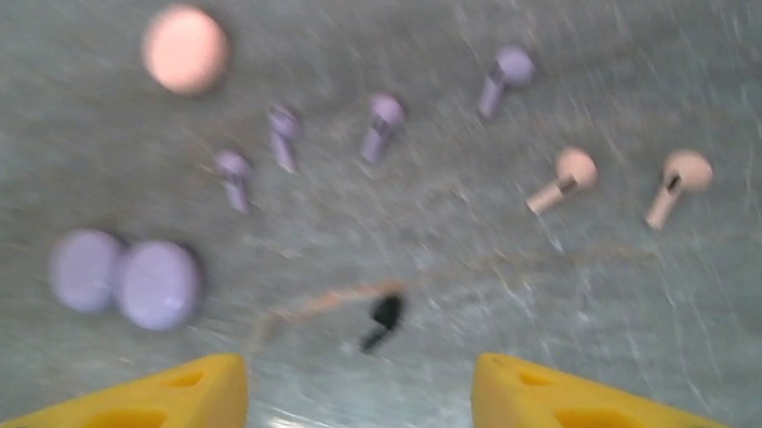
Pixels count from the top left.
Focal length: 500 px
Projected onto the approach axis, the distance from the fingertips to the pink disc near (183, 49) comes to 223 millimetres.
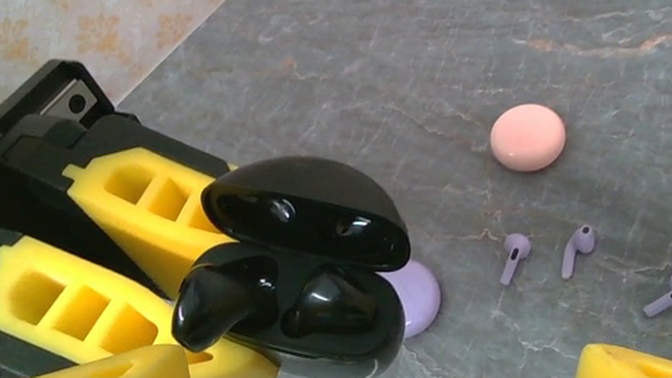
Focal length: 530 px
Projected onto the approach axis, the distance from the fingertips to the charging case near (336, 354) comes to 10 millimetres.
